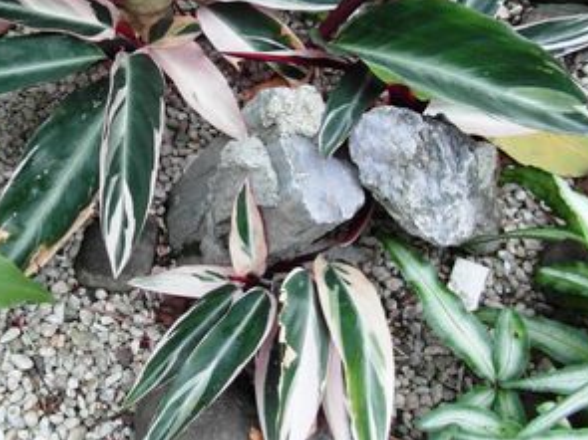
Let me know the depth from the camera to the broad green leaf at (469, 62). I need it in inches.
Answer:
46.1
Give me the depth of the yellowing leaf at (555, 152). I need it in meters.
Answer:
1.371
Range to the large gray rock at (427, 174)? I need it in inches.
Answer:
48.3
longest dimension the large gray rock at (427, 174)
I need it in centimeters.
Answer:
14.9
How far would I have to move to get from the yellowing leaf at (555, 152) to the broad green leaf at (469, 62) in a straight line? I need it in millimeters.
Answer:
248
